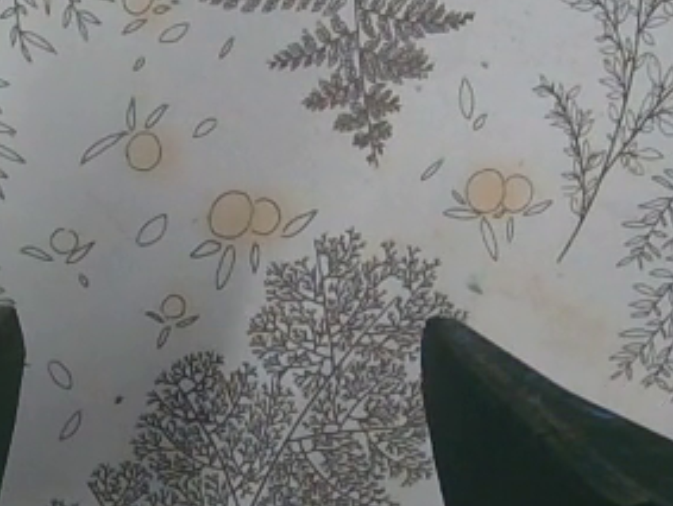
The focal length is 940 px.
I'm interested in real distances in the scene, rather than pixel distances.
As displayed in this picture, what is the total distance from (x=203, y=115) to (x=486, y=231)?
7.2 cm

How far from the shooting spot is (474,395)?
0.395 feet

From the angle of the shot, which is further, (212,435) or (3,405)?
(212,435)

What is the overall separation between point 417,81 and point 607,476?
0.463ft

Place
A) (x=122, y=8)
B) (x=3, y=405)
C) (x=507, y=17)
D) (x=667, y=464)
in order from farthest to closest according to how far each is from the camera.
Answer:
1. (x=507, y=17)
2. (x=122, y=8)
3. (x=3, y=405)
4. (x=667, y=464)

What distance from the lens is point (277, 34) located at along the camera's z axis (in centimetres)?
20.6

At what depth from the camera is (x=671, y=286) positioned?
23.7 cm

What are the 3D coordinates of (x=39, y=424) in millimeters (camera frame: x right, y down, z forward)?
(-67, 39, 206)

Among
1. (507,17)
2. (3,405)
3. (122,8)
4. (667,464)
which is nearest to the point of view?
(667,464)

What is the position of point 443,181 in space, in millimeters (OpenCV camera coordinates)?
(24, -17, 220)

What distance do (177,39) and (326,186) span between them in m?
0.05

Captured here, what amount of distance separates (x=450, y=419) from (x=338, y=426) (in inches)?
3.60

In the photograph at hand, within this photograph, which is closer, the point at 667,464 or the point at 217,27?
the point at 667,464

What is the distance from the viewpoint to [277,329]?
0.707ft

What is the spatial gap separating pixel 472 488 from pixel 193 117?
4.43 inches

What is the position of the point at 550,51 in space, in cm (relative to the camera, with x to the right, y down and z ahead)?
(4.9, -4.7, 22.1)

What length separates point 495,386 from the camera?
4.45 inches

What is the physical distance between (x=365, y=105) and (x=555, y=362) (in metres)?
0.08

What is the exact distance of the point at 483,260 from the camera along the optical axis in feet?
0.74

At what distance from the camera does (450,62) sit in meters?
0.22

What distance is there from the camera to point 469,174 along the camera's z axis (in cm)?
22.1

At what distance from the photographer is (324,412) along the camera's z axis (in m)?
0.22
